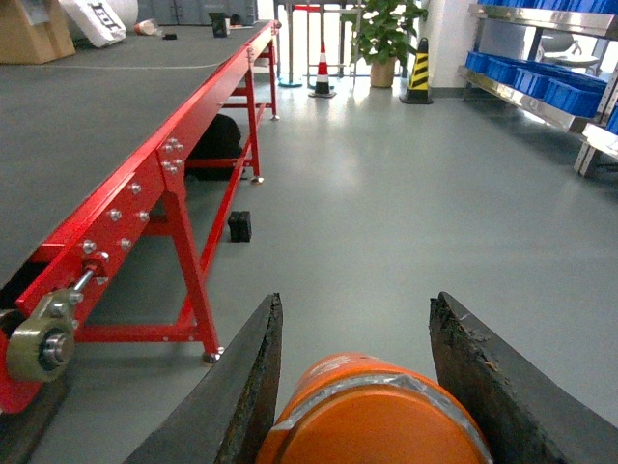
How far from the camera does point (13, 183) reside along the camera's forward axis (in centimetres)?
65.9

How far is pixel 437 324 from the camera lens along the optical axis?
90mm

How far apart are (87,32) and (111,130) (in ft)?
4.827

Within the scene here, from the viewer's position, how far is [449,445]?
63 millimetres

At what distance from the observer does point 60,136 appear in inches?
33.58

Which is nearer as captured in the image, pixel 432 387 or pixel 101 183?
pixel 432 387

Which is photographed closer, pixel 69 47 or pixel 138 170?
pixel 138 170

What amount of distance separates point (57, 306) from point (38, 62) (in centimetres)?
161.5

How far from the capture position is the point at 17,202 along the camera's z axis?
0.600m

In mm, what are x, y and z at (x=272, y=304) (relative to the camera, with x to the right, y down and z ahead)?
(-11, 16, 98)

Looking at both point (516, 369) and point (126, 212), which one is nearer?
point (516, 369)

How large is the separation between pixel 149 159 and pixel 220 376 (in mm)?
778

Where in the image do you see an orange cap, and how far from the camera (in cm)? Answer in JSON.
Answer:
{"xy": [377, 420], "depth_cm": 6.5}

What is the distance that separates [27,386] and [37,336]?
0.067 m

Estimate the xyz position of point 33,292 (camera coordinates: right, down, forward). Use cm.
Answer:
(-31.3, 5.7, 42.5)

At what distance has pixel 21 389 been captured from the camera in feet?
1.337

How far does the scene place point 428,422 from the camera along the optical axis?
2.57 inches

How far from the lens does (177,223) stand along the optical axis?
97.6cm

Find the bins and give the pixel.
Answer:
[541,81]
